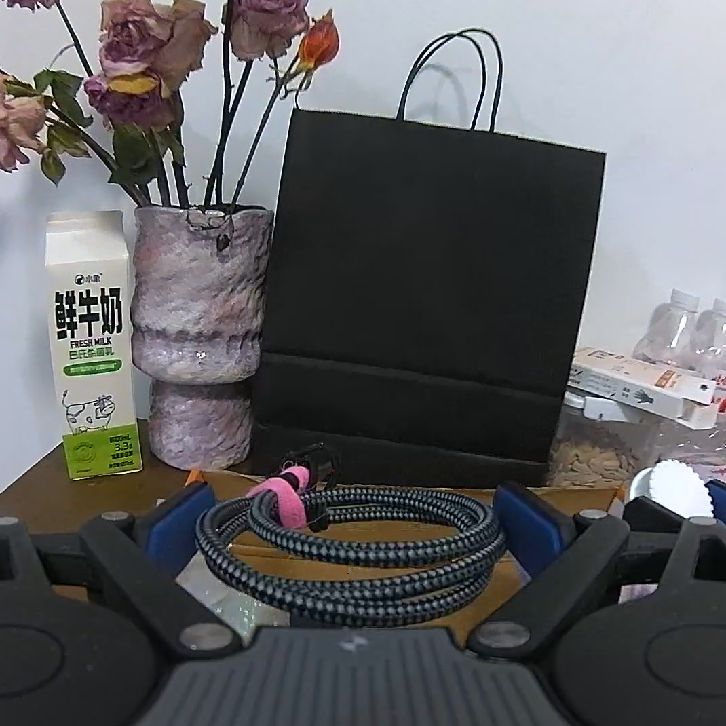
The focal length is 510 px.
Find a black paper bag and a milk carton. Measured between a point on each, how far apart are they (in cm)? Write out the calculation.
Black paper bag: pixel (427, 292), depth ≈ 38.8 cm
Milk carton: pixel (92, 347), depth ≈ 38.2 cm
Difference across the image ≈ 27.7 cm
Depth difference = 38.8 - 38.2 = 0.6 cm
Straight-line distance = sqrt(difference across the image^2 + depth difference^2) = sqrt(27.7^2 + 0.6^2) = 27.7 cm
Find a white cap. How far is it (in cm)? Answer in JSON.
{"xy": [674, 489], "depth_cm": 16.9}
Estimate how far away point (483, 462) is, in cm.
42.0
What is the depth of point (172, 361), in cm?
40.3
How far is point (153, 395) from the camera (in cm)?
45.3
